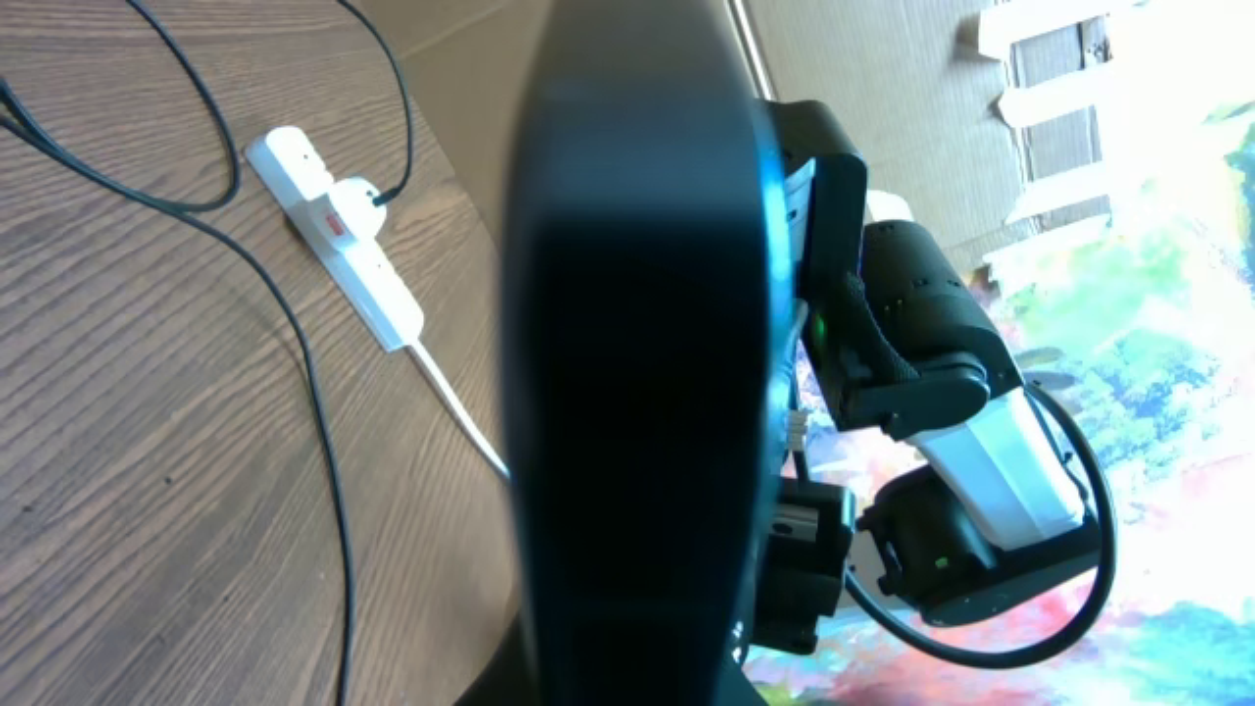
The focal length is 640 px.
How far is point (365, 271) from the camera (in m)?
0.544
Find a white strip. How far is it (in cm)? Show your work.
Pixel: (1065, 95)
Edges: (1001, 112), (1113, 82)
Apparent size = sqrt((1113 - 1001)^2 + (112 - 82)^2) = 116 px
True size: about 14.8 cm
Distance = focal length * true size / apparent size = 640 * 14.8 / 116 = 81.7 cm
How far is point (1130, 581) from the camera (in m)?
1.301
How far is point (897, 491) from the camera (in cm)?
43.3
